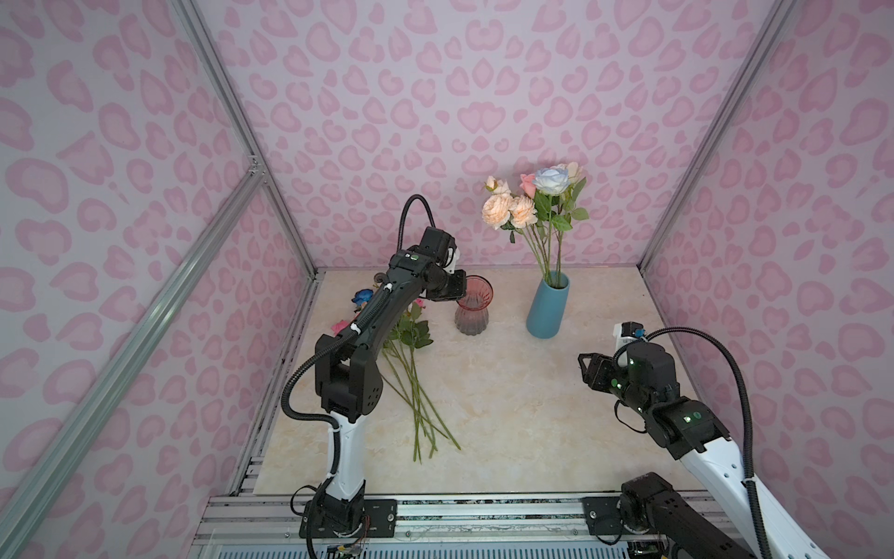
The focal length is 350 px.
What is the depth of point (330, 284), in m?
1.206
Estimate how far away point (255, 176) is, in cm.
91.1
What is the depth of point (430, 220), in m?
0.825
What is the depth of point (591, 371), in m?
0.689
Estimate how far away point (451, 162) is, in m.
0.978
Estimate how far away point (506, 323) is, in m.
1.091
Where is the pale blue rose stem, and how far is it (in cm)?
(551, 182), 73.2 cm
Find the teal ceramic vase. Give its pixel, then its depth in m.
(544, 320), 1.034 m
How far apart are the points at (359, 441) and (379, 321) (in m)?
0.230
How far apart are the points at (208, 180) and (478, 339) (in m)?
0.777
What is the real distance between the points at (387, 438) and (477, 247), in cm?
68.0
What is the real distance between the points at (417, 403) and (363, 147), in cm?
70.1
